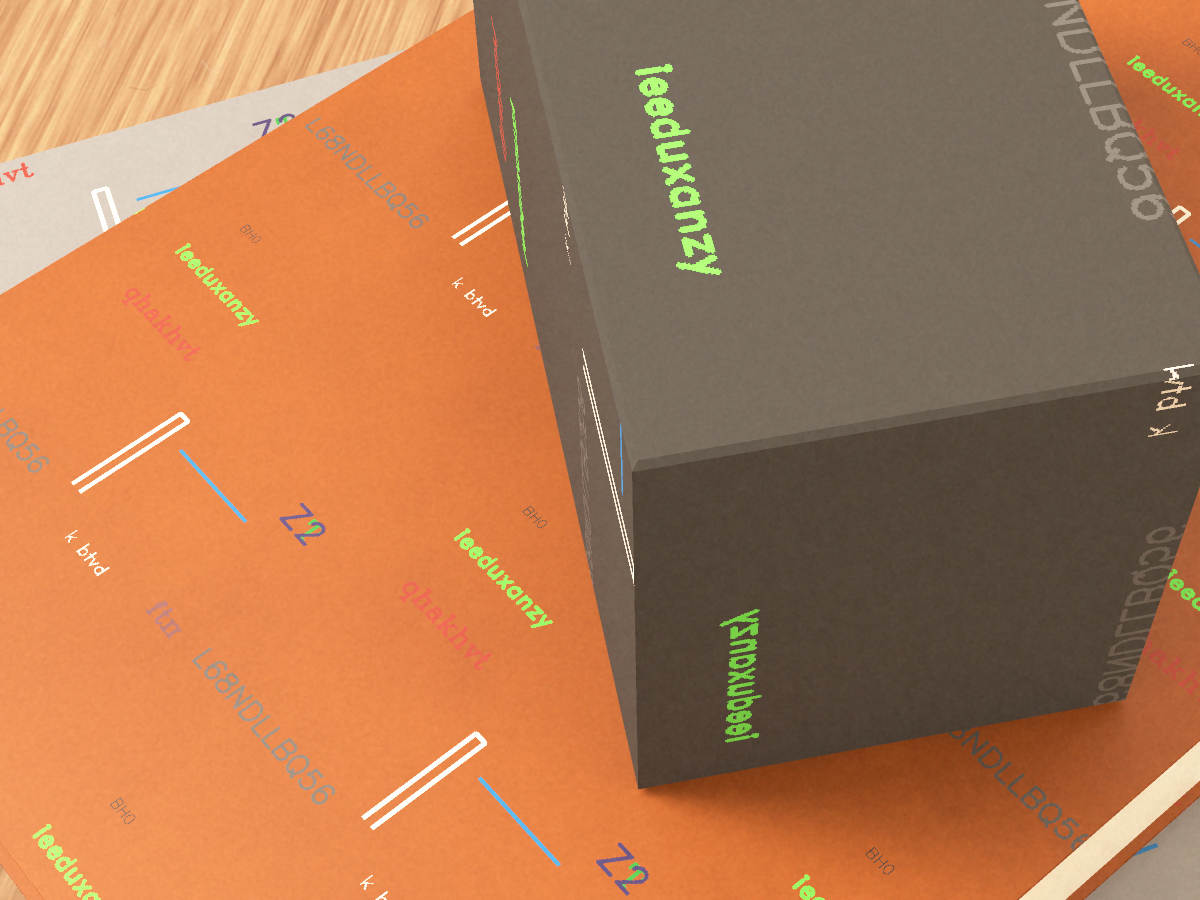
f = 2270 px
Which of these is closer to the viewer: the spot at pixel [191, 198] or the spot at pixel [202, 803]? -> Pretty sure it's the spot at pixel [202, 803].
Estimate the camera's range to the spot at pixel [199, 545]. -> 31.8 centimeters or so.
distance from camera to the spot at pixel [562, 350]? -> It's 29.6 centimeters away.
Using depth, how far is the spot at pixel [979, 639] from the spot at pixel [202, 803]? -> Roughly 10.2 centimeters in a straight line.
